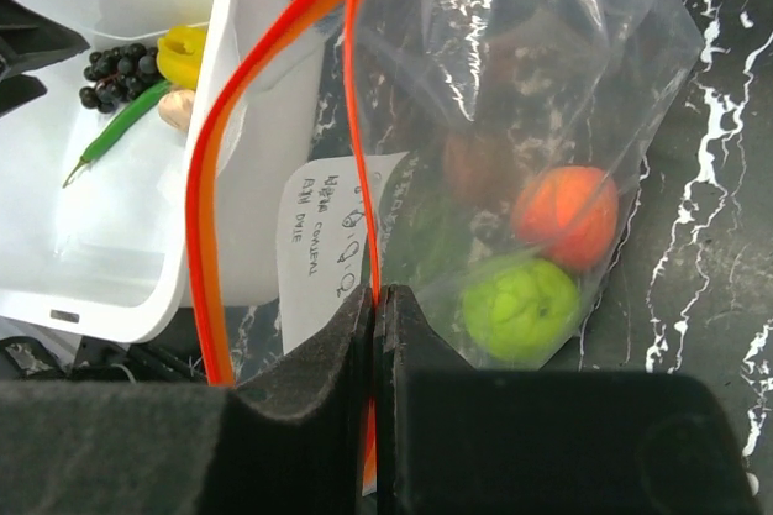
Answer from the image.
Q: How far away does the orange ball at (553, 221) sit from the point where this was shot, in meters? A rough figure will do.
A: 0.37 meters
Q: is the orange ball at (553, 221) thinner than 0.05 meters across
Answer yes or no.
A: No
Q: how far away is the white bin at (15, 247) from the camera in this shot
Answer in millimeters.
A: 593 millimeters
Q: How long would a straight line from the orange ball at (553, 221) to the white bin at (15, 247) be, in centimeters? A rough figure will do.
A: 58 centimeters
